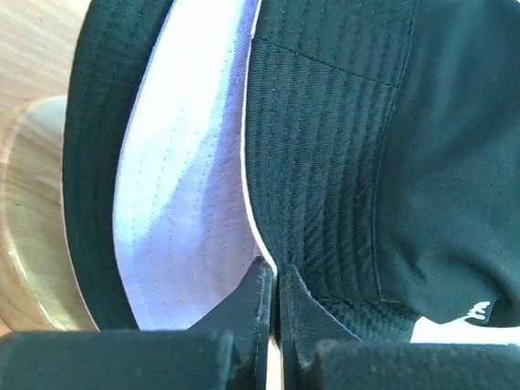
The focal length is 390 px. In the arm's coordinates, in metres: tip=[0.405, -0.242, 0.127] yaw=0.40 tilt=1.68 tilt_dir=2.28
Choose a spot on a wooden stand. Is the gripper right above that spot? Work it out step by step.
Wooden stand: pixel (11, 187)
Spot straight below the gripper: (174, 298)
Offset right in the picture ~ -0.055 m
Offset up in the picture ~ 0.040 m
Picture right, in the arm's axes = (cos(yaw), sin(yaw)) = (cos(0.40), sin(0.40)) = (0.921, 0.389)
Picture up, in the arm's axes = (-sin(yaw), cos(yaw)) = (-0.389, 0.921)
Move = offset right * picture right + offset up * picture up = -0.055 * (0.921, 0.389) + 0.040 * (-0.389, 0.921) = (-0.066, 0.015) m
Target = tip + move = (0.405, -0.242) + (-0.066, 0.015) = (0.339, -0.227) m
Length of the move = sqrt((-0.066)**2 + 0.015**2) = 0.068 m
Lined up (within 0.02 m)? 0.068 >= 0.02, so no
